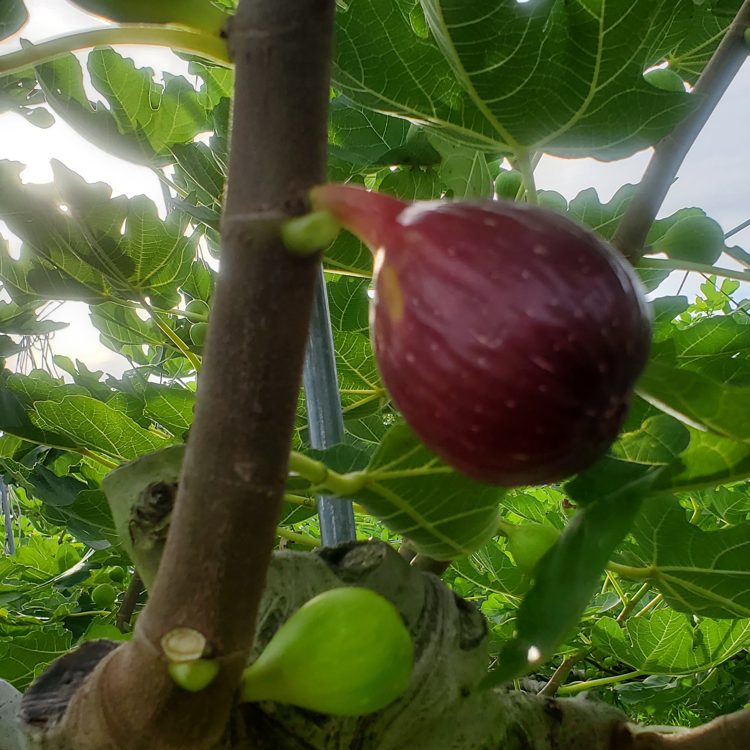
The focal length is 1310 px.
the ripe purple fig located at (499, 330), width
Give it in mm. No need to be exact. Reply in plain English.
Roughly 50 millimeters.

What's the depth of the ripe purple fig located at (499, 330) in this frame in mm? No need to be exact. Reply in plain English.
246 millimeters, roughly.

